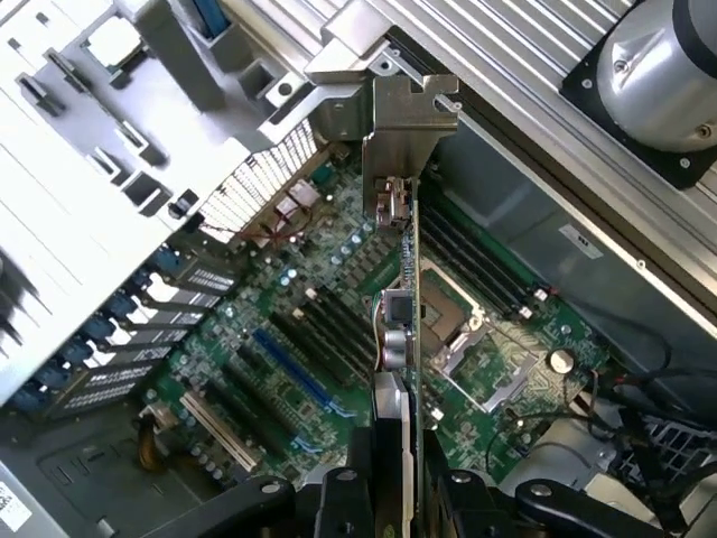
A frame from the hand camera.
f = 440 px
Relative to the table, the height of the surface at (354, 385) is 2.2 centimetres.
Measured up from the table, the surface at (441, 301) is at 2.3 centimetres.
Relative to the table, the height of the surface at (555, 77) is 0.0 centimetres.
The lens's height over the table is 41.8 centimetres.
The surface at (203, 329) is 1.9 centimetres above the table.
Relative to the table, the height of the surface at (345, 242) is 2.1 centimetres.
